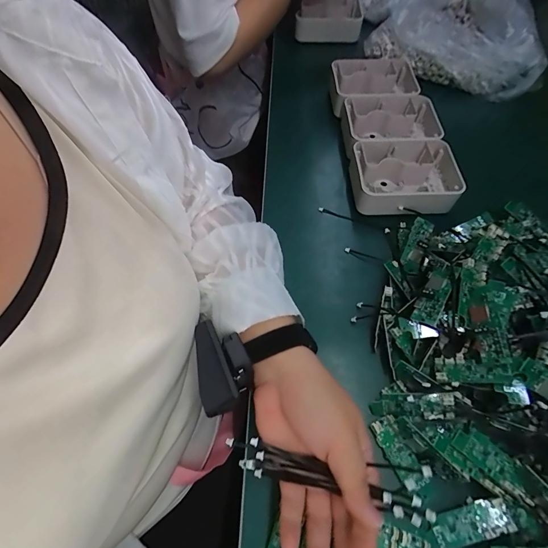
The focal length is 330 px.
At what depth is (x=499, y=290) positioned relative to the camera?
316 millimetres

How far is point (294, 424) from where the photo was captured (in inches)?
9.62

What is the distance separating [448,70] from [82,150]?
585mm

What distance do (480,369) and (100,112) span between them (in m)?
0.361

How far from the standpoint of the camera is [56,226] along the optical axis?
0.181 meters

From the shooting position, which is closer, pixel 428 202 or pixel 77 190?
pixel 77 190

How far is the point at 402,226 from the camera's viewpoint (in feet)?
1.358

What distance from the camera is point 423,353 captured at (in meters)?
0.326

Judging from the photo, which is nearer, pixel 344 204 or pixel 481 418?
pixel 481 418

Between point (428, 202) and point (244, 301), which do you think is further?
point (428, 202)

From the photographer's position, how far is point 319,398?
243 millimetres

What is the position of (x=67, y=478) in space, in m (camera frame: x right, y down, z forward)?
(-0.116, 0.116, 0.188)

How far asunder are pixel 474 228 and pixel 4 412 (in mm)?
462

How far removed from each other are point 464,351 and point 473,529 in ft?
0.468

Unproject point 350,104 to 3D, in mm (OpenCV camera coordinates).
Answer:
(113, -251, 490)

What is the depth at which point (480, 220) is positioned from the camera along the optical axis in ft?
1.325

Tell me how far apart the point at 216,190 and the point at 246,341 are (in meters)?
0.161

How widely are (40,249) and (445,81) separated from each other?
0.658 metres

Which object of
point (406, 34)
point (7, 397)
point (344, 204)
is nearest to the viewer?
point (7, 397)

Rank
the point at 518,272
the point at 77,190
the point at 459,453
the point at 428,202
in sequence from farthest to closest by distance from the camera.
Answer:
1. the point at 428,202
2. the point at 518,272
3. the point at 459,453
4. the point at 77,190

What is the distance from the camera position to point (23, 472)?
16.6 cm

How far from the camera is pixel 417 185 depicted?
17.58 inches

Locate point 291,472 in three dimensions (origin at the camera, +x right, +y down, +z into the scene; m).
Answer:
(0.014, 0.155, 0.258)
